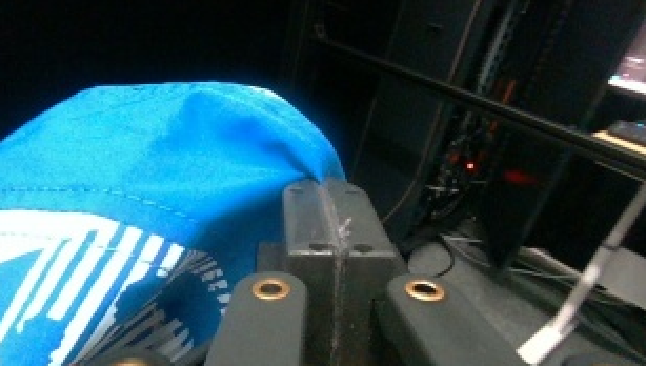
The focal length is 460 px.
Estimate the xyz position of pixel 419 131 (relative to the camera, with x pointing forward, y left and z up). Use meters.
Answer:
(1.477, -0.298, 0.160)

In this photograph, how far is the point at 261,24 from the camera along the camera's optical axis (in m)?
1.401

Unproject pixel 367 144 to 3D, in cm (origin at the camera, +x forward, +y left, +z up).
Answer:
(158.1, -14.5, 13.1)

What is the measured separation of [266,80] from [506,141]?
3.472 feet

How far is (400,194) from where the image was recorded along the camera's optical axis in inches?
63.03

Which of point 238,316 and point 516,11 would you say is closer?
point 238,316

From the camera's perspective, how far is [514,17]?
6.012ft

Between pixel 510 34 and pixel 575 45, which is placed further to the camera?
pixel 510 34

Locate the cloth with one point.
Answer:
[146, 156]

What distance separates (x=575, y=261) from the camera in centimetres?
184.7

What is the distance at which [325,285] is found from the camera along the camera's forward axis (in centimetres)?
8.4

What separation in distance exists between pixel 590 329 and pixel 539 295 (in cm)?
20.1

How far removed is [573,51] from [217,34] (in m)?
1.168

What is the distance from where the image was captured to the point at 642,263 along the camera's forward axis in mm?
1486

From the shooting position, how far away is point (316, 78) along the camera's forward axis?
1.582 m

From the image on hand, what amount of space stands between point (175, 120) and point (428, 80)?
116.4 cm

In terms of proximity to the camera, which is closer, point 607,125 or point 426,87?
point 426,87

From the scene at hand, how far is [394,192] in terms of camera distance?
160.9 centimetres
